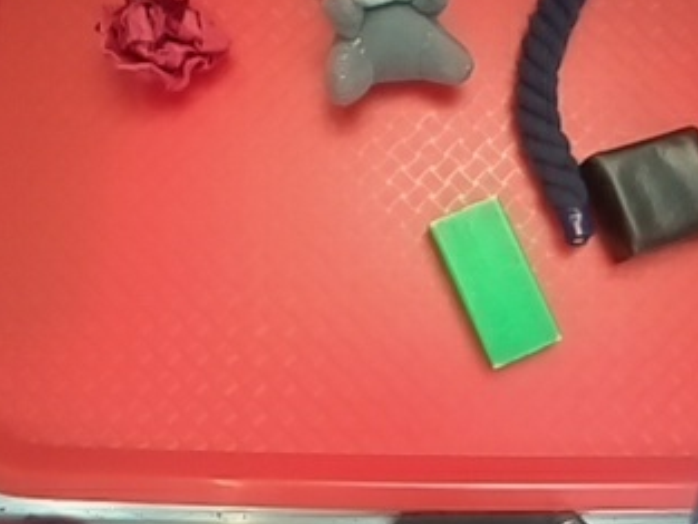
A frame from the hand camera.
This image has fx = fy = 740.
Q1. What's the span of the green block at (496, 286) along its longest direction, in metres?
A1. 0.062 metres.

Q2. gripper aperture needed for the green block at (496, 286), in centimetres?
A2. 3.0 centimetres.

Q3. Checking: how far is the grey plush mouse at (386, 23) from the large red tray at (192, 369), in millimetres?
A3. 155 millimetres.

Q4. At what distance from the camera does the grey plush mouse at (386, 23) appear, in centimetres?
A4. 27.8 centimetres.

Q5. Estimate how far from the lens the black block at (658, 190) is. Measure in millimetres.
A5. 284 millimetres.

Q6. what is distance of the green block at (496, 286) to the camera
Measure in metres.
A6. 0.286 metres.

